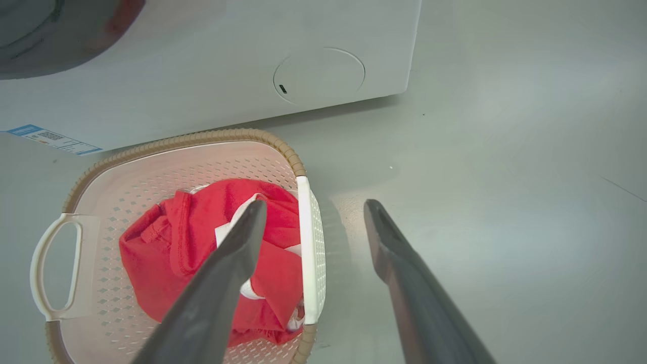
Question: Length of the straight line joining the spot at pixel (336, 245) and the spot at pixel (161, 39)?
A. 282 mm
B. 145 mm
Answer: A. 282 mm

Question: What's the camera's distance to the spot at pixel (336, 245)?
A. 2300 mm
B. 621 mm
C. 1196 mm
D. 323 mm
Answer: D. 323 mm

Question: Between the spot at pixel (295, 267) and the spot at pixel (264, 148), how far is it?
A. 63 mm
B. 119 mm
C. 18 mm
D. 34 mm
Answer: B. 119 mm

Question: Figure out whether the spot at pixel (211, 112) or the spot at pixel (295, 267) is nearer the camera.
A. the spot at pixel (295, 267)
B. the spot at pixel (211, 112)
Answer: A. the spot at pixel (295, 267)

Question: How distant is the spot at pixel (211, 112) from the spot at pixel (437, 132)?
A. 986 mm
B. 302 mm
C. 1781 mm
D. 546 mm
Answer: B. 302 mm

